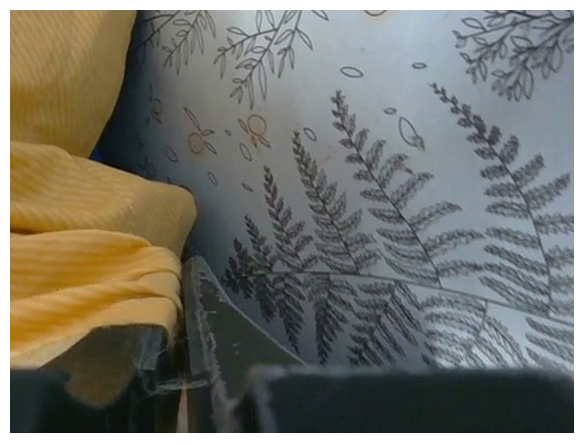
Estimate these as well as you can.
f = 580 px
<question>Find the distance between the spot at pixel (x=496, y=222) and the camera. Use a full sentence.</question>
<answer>Seen from the camera, the spot at pixel (x=496, y=222) lies at a depth of 13.9cm.</answer>
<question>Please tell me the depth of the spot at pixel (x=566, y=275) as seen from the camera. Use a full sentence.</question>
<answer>Looking through the camera, the spot at pixel (x=566, y=275) is about 13.1cm away.</answer>
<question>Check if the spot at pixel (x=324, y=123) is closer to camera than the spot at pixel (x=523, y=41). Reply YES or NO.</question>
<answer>NO</answer>
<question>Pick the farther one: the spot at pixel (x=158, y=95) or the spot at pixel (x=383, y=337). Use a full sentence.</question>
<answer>Between the spot at pixel (x=158, y=95) and the spot at pixel (x=383, y=337), the one lying at greater depth is the spot at pixel (x=158, y=95).</answer>
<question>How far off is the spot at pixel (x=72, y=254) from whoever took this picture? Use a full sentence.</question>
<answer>From the viewpoint of this photo, the spot at pixel (x=72, y=254) is 12.7cm away.</answer>
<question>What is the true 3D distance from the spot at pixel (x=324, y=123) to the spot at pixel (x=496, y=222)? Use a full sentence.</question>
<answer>Going straight from the spot at pixel (x=324, y=123) to the spot at pixel (x=496, y=222) covers 5.2cm.</answer>
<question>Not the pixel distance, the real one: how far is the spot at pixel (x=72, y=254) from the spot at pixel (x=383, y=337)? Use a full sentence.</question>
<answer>The estimated distance from the spot at pixel (x=383, y=337) to the spot at pixel (x=72, y=254) is 8.9cm.</answer>
